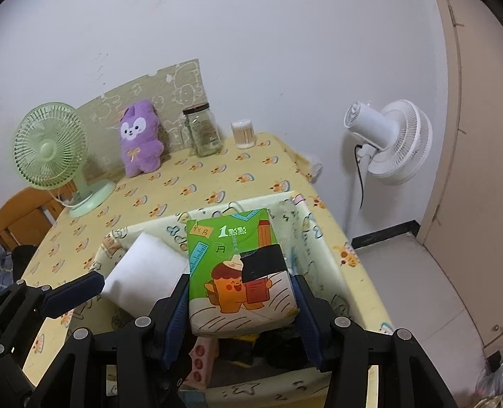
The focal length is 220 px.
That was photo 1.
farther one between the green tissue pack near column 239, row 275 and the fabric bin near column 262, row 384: the green tissue pack
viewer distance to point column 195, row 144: 56 cm
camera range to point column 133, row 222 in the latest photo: 38 cm
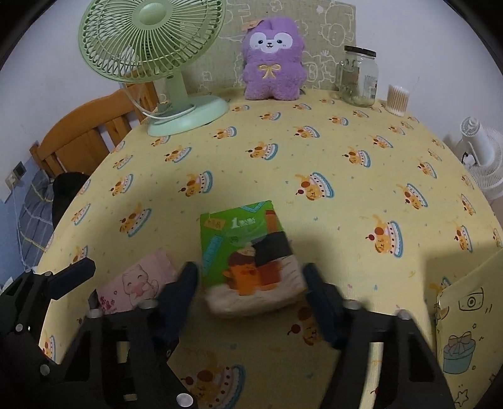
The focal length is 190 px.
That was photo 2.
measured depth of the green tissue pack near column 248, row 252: 11 cm
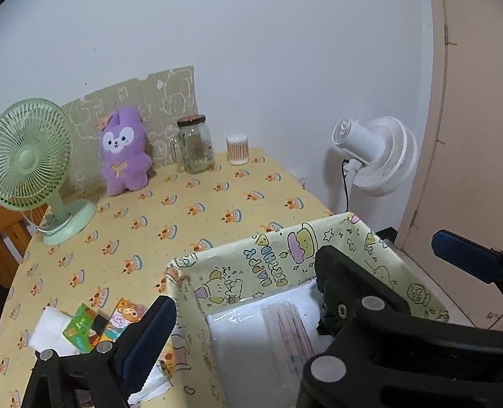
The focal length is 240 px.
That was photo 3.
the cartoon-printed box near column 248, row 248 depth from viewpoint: 21 cm
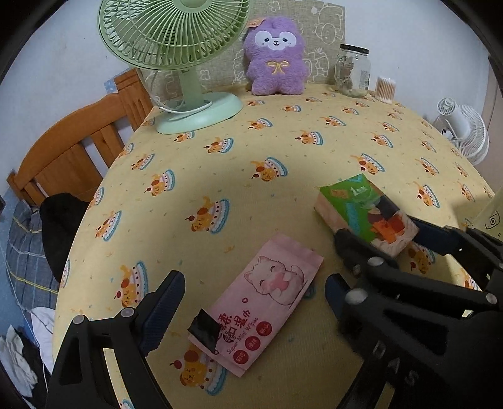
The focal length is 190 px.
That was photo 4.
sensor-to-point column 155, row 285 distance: 12 cm
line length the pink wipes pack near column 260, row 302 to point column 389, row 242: 9 cm
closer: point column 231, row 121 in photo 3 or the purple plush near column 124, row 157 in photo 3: the purple plush near column 124, row 157 in photo 3
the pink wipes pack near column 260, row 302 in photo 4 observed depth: 10 cm
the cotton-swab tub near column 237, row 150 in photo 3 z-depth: 59 cm
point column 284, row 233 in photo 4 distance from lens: 14 cm
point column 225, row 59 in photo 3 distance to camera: 57 cm
